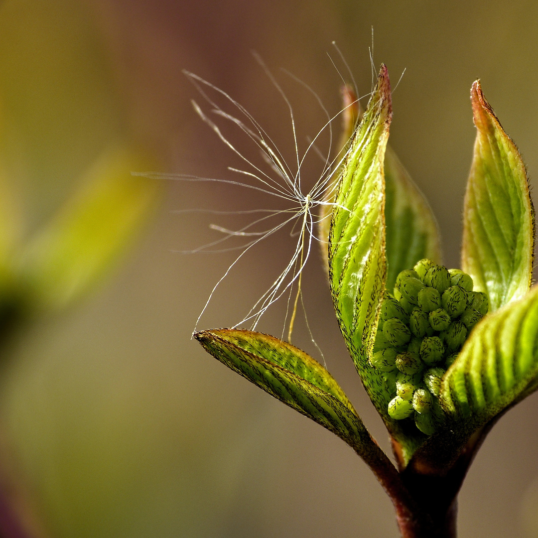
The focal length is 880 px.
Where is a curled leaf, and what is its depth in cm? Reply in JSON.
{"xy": [365, 252], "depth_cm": 5.2}
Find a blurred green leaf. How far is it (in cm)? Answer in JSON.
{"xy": [497, 211], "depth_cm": 5.9}
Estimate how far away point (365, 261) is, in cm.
5.2
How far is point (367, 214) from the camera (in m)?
0.052
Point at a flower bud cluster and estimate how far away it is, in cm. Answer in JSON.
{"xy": [424, 337], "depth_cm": 5.5}
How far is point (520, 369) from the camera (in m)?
0.050
